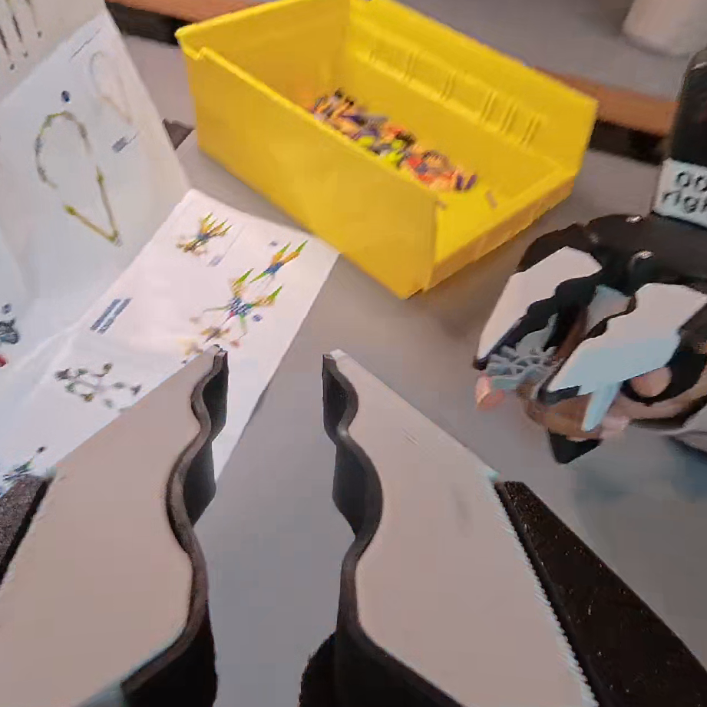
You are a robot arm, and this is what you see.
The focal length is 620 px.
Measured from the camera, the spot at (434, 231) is 17.6 inches away.
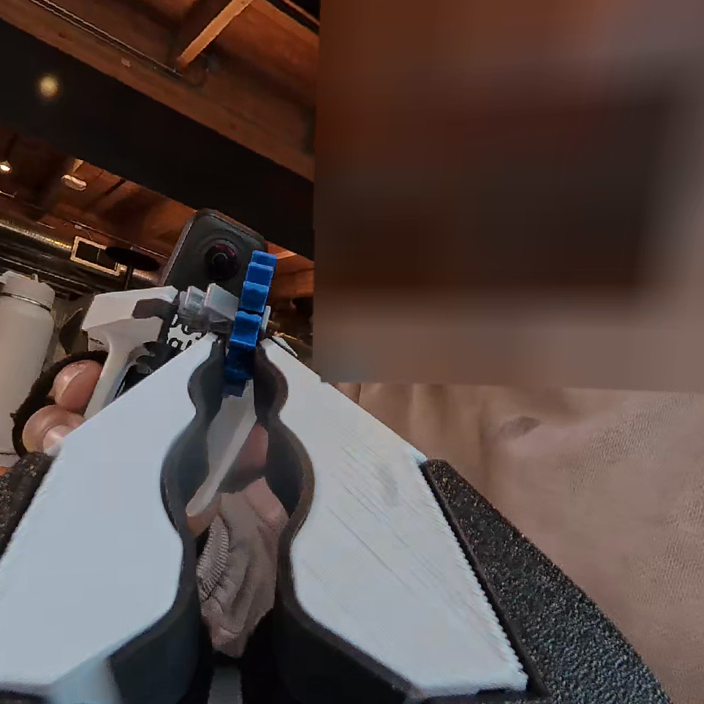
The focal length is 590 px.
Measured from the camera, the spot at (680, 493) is 10.7 inches away.
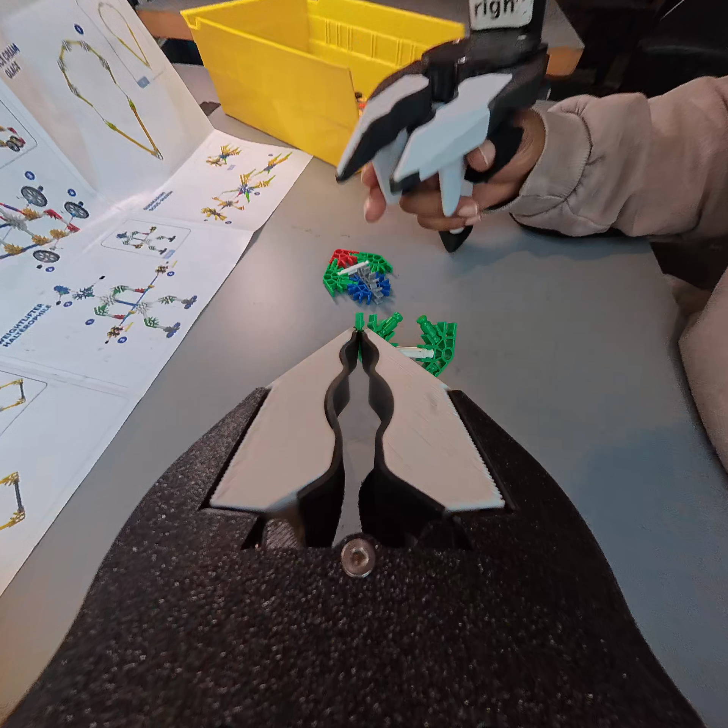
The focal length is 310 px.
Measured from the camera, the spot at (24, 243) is 10.8 inches away.
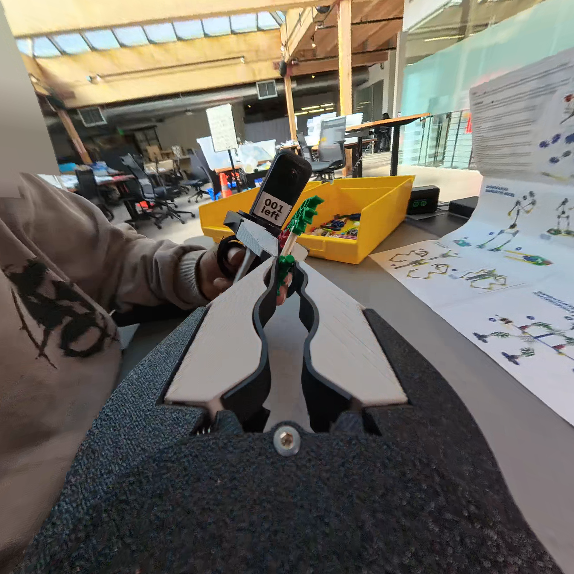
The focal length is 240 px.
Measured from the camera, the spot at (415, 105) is 194.7 inches away.
